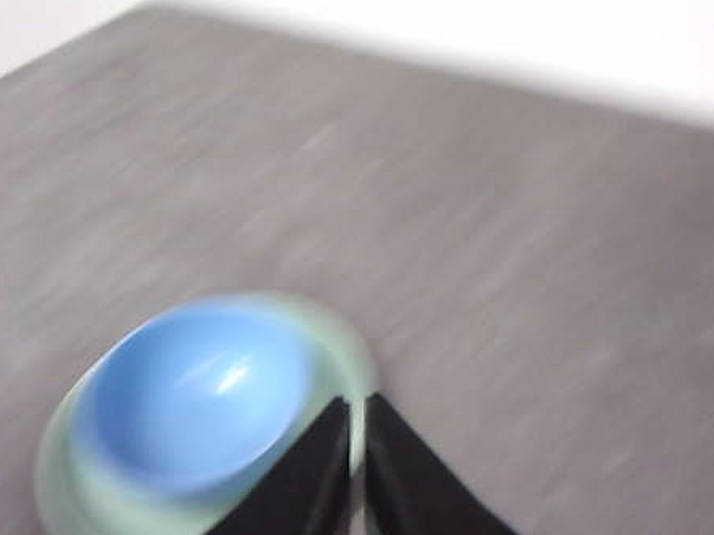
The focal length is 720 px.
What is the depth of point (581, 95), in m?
0.778
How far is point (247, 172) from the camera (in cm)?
71.2
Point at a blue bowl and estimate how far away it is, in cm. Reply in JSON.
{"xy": [197, 393], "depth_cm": 48.6}
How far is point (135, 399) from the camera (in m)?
0.466
